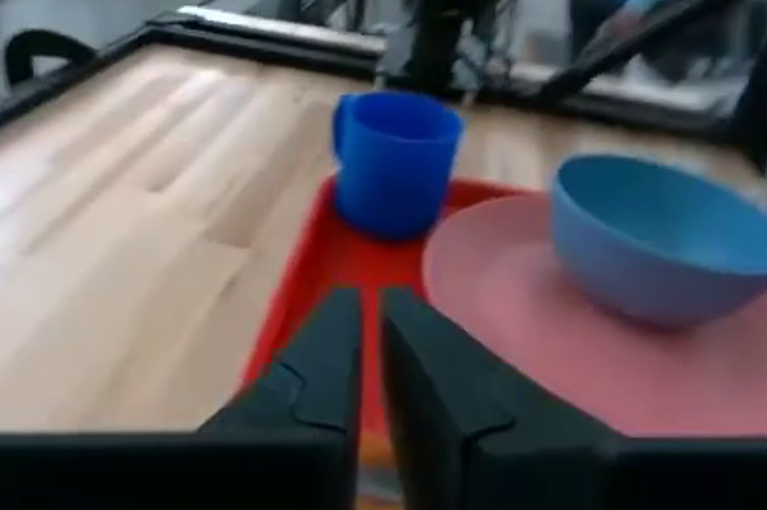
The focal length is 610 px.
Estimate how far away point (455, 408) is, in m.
0.063
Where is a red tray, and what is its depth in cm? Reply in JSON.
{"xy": [339, 259], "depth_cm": 44.0}
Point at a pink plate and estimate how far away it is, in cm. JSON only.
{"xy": [728, 380], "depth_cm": 35.5}
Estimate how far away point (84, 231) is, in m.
0.452
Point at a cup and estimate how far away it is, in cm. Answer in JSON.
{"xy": [410, 187], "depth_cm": 43.7}
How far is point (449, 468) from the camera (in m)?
0.063
